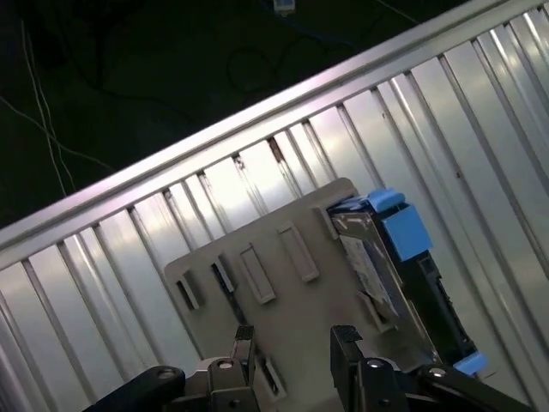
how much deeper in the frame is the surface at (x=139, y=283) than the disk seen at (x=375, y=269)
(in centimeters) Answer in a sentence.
The depth gap between the disk seen at (x=375, y=269) and the farther surface at (x=139, y=283) is 11.2 cm.
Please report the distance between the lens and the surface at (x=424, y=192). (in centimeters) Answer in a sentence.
The surface at (x=424, y=192) lies at roughly 35.3 cm from the camera.
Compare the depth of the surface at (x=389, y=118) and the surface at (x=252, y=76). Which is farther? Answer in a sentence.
Of the surface at (x=389, y=118) and the surface at (x=252, y=76), the one farther from the camera is the surface at (x=252, y=76).
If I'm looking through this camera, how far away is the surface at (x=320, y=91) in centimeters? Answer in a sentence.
In camera coordinates, the surface at (x=320, y=91) has a depth of 35.9 cm.
